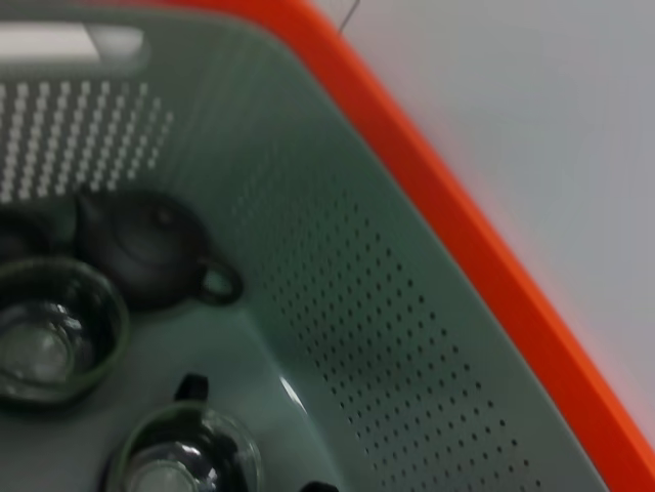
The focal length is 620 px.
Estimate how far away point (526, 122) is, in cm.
27.7
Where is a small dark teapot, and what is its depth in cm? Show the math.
Pixel: (141, 238)
Edges: (76, 250), (211, 250)
Size in pixels = 211 - 76 = 135 px
Actual size ≈ 8.1 cm
Distance from the camera = focal length * actual size / size in pixels = 620 * 8.1 / 135 = 37.2 cm
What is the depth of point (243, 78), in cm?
34.8
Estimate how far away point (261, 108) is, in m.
0.356
